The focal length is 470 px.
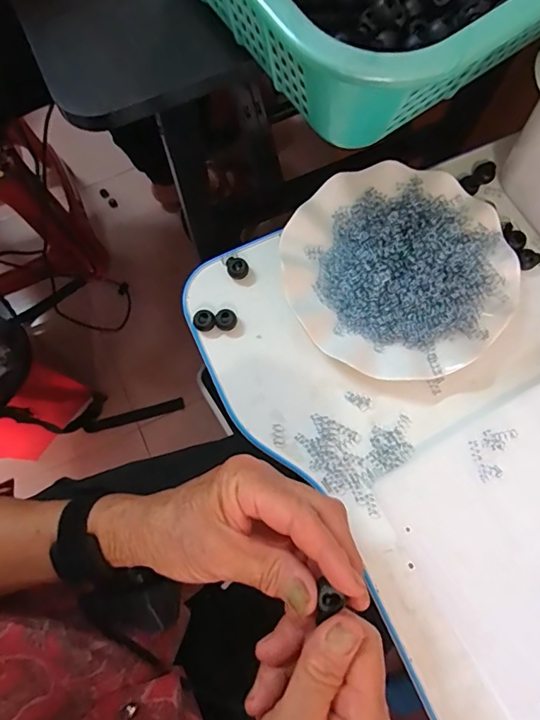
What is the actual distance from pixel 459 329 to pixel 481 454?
0.318 ft

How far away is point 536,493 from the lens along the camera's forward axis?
1.150 ft

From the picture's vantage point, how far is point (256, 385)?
1.257ft

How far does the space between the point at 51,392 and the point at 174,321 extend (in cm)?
29.1

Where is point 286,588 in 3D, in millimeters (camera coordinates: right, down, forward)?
(9, 118, 243)

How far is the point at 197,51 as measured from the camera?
357 mm

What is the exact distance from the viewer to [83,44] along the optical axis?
1.133 feet

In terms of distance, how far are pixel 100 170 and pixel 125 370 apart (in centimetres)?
51.1

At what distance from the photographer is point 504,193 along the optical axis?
41.9 cm

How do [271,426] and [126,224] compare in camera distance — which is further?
[126,224]

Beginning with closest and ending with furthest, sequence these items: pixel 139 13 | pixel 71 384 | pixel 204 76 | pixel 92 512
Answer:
pixel 92 512 < pixel 204 76 < pixel 139 13 < pixel 71 384

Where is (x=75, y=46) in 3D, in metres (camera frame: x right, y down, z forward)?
(-0.142, -0.228, 0.343)

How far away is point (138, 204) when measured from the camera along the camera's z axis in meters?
1.15

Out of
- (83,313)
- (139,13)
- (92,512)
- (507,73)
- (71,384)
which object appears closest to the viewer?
(92,512)

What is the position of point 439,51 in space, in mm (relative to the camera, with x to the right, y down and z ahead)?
(78, -142, 217)

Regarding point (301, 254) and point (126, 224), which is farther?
point (126, 224)

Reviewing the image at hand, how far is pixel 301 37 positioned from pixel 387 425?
0.27 meters

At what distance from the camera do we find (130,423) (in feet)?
3.36

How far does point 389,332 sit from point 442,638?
22.7cm

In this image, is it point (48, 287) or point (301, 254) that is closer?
point (301, 254)

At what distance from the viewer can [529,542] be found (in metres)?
0.34

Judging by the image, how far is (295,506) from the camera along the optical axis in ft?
0.82

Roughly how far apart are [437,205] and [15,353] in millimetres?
607
